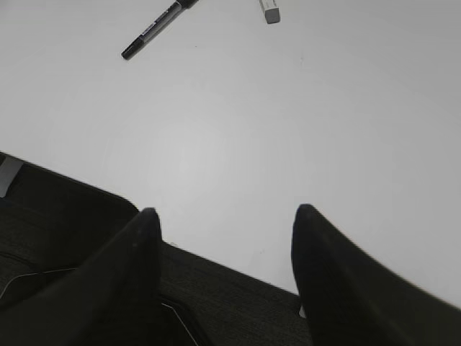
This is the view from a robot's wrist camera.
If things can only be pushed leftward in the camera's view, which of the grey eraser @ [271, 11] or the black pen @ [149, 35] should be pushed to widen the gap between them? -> the black pen
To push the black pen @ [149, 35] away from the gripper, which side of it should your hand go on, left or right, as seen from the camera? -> right
